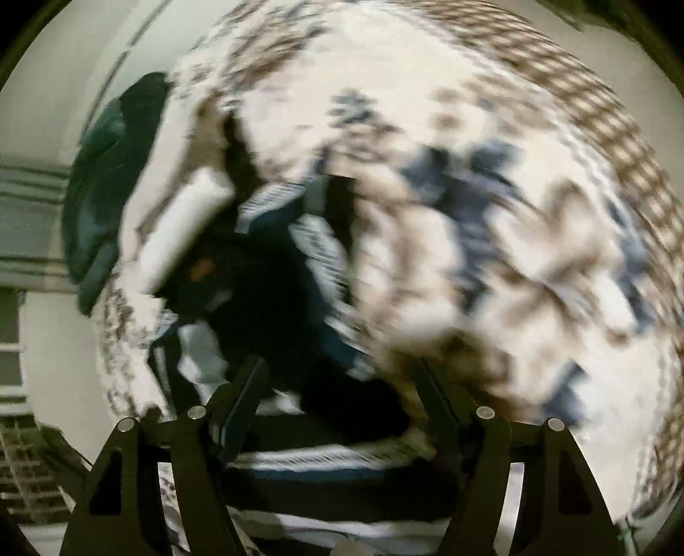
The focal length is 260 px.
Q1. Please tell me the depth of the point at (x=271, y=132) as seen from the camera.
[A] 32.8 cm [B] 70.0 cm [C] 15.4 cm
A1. A

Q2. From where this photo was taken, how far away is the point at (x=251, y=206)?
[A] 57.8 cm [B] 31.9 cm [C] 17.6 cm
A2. B

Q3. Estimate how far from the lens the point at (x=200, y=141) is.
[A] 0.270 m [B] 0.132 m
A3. A

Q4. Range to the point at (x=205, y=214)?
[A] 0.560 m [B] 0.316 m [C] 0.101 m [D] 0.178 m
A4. B

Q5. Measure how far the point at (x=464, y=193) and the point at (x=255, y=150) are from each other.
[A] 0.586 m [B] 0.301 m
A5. B

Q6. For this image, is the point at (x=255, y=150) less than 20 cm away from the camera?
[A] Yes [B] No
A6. B

